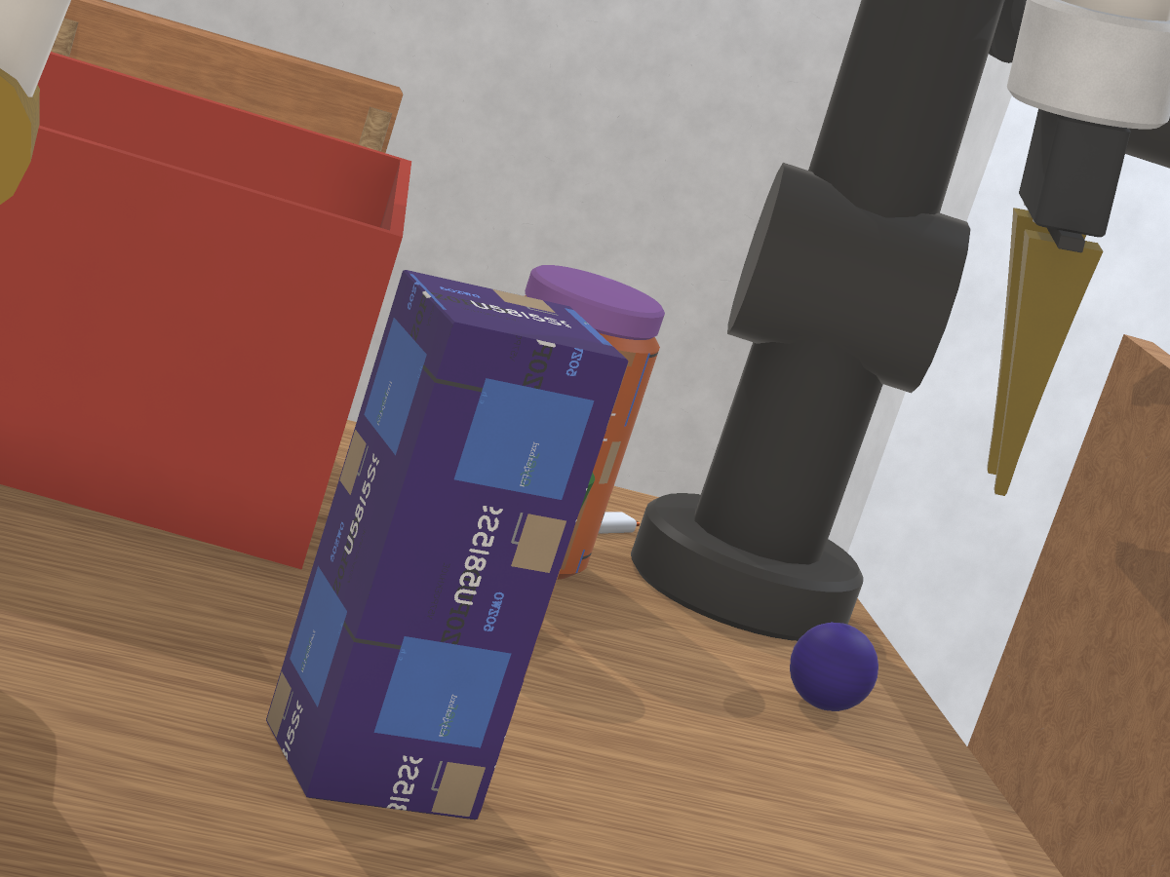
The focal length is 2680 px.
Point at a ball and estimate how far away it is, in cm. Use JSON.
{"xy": [834, 667], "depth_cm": 130.5}
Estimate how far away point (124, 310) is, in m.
1.248
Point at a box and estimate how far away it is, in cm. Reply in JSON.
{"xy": [443, 546], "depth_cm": 102.1}
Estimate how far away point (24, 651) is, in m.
1.090
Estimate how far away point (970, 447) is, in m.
2.595
